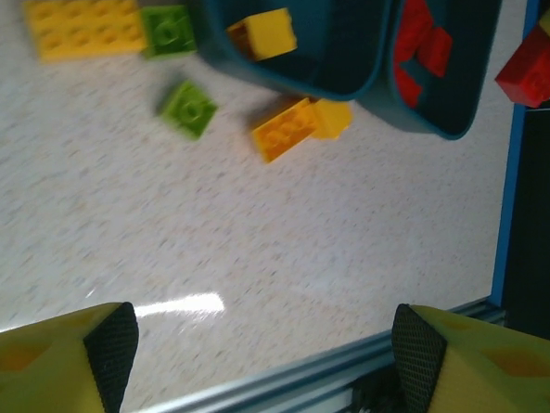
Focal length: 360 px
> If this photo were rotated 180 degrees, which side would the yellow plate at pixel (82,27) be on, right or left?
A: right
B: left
A: right
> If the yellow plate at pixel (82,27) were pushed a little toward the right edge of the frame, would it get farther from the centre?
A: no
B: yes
A: no
